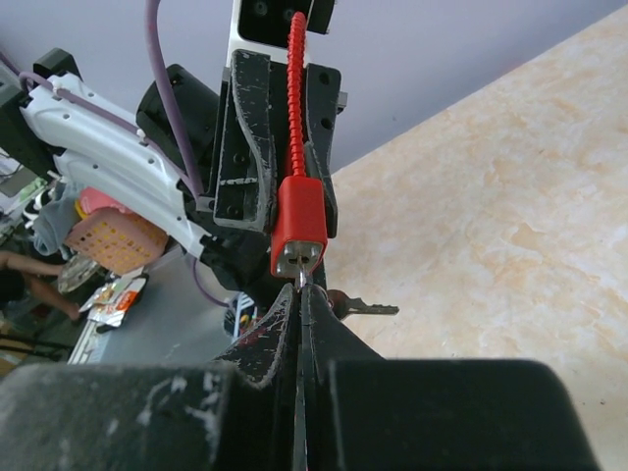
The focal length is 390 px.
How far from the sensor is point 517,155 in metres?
0.486

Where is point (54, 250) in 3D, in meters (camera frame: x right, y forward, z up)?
(-0.520, 0.763, -0.024)

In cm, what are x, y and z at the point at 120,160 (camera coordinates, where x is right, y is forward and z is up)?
(-20.0, 39.4, 8.1)

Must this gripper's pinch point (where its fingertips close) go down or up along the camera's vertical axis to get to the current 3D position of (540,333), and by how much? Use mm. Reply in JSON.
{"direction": "down", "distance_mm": 63}

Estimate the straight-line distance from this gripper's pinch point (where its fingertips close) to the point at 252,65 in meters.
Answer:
0.138

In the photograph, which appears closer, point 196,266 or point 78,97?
point 78,97

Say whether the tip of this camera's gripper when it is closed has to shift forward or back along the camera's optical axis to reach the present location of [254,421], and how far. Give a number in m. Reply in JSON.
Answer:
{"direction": "back", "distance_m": 0.107}

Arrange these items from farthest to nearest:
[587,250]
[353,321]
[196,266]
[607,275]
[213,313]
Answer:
[196,266] → [213,313] → [353,321] → [587,250] → [607,275]

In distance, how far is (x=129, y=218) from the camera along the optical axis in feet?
2.652

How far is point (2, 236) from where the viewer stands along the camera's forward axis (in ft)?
8.495

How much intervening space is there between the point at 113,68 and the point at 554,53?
71.0 cm

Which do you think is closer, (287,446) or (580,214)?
(287,446)

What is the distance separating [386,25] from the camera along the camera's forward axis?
24.40 inches

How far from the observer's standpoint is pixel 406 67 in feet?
2.177

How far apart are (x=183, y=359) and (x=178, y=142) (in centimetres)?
41.2

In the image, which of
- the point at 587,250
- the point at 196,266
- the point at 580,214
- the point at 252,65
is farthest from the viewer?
the point at 196,266

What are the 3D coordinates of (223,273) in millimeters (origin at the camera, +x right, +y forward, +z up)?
(-111, 473, -42)

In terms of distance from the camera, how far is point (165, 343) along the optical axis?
0.650 meters

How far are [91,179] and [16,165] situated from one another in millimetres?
447

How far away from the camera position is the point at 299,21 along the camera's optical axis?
0.190 m

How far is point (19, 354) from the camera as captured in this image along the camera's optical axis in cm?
271.1

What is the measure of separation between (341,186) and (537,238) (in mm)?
343

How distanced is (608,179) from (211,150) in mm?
398

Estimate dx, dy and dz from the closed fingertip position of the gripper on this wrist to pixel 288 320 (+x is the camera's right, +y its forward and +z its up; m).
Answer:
(-0.003, -0.045, -0.002)

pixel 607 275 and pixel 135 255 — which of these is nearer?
pixel 607 275

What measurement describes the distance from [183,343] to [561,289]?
20.79 inches

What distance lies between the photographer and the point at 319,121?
21.2 cm
